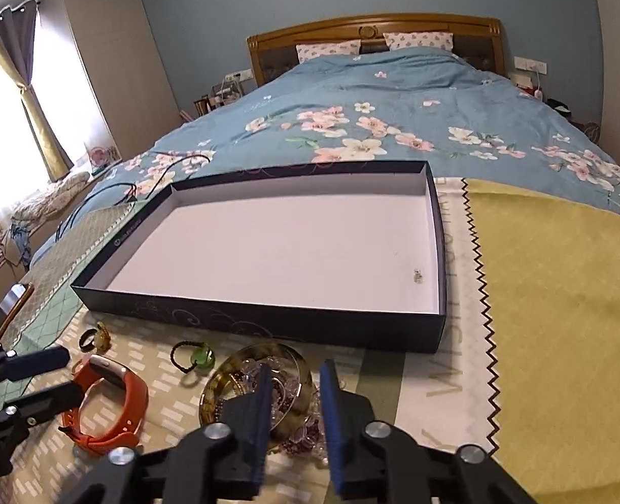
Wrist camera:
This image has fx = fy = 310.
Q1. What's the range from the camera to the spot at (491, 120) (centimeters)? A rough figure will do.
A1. 77 cm

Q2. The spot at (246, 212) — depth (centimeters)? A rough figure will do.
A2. 31 cm

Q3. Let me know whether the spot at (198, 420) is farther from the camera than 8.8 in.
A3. No

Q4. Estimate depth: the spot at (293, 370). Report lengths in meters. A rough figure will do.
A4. 0.14 m

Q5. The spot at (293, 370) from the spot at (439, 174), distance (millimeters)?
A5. 428 mm

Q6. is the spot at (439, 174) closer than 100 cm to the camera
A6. Yes

